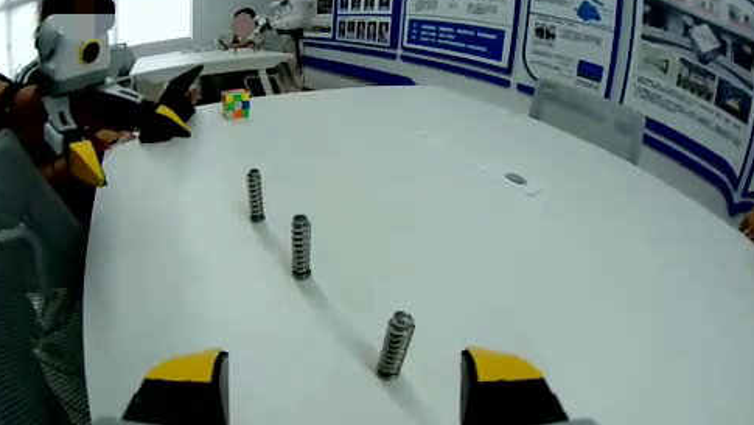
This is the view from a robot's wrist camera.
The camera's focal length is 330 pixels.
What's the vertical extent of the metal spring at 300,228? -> 0.056 m
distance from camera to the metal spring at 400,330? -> 0.168 m
